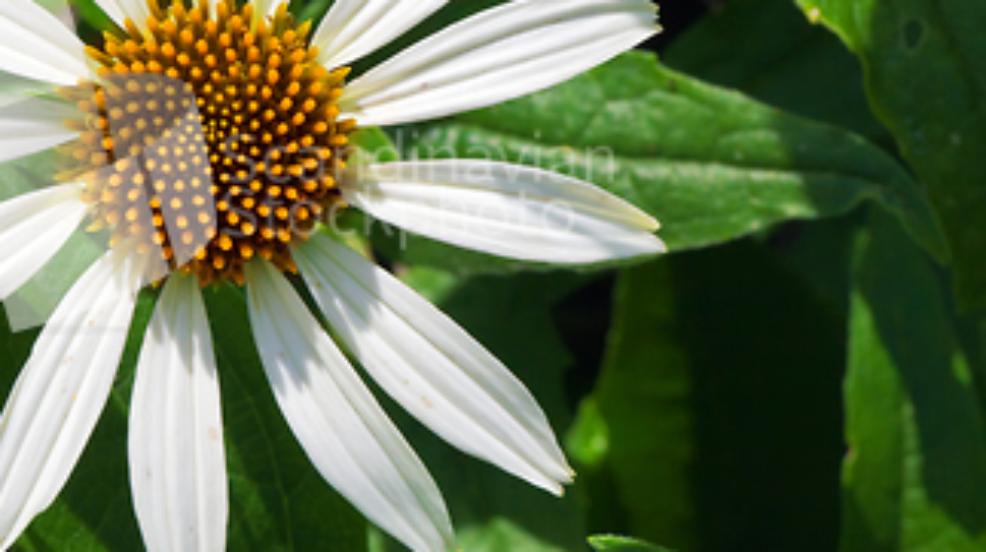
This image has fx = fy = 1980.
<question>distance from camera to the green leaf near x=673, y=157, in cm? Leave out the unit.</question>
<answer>22.3</answer>
